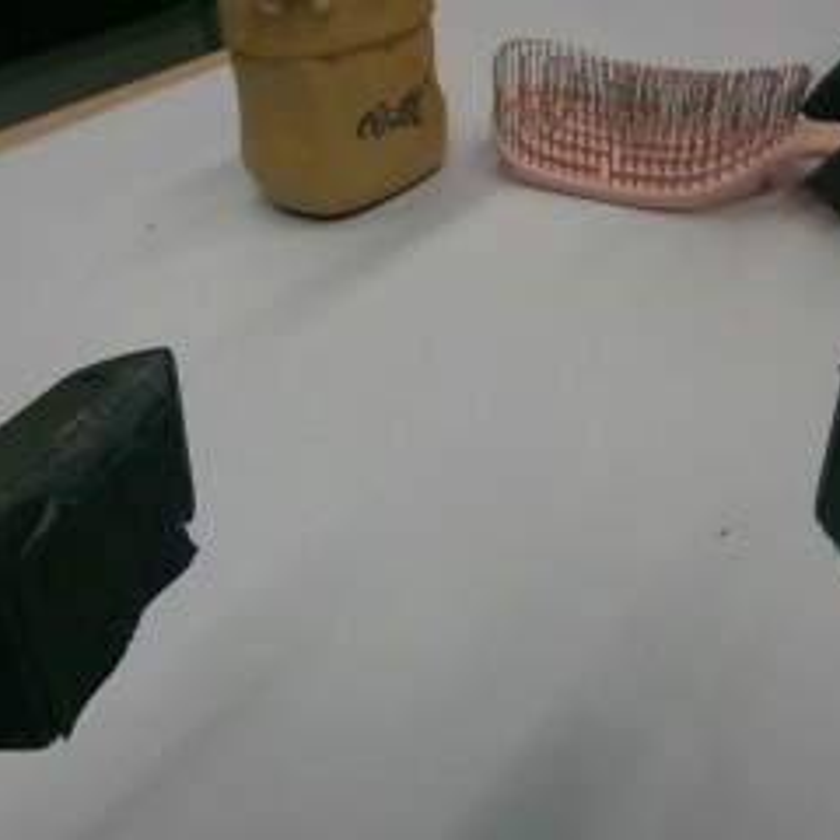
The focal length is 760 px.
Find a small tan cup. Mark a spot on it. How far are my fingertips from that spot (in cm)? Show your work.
Where the fingertips would meet: at (522, 434), depth ~ 11.2 cm
Small tan cup: at (341, 106), depth ~ 26.7 cm
Ahead = object depth - fingertip depth = 26.7 - 11.2 = 15.5 cm
Right of the fingertips ~ -5.0 cm
Down from the fingertips ~ -11.3 cm
Straight-line distance = sqrt(ahead**2 + right**2 + down**2) = sqrt(15.5**2 + (-5.0)**2 + (-11.3)**2) = 19.8 cm
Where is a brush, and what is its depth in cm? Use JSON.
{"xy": [659, 134], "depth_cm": 28.1}
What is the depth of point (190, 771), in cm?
14.0
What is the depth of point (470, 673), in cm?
15.0
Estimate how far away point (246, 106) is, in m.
0.279
